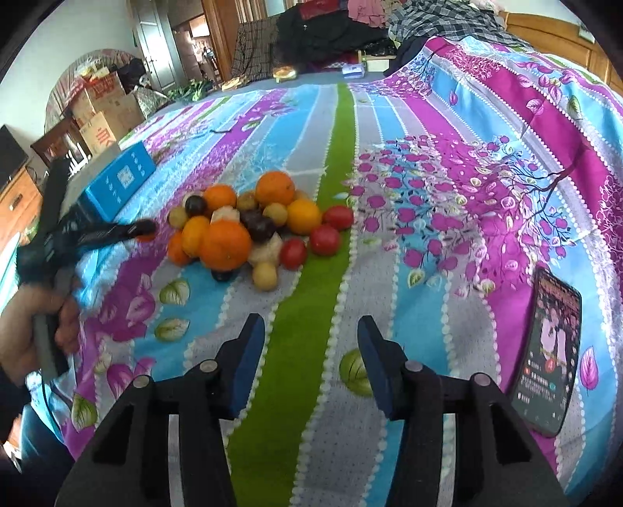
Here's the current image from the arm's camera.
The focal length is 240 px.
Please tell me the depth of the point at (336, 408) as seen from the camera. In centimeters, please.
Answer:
Approximately 14.0cm
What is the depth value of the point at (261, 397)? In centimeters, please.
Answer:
Approximately 14.8cm
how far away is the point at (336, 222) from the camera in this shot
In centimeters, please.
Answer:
Approximately 23.8cm
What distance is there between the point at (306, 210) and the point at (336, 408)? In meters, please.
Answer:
Approximately 0.179m
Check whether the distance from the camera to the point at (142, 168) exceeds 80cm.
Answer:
No
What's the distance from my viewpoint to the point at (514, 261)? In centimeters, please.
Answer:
Approximately 18.2cm
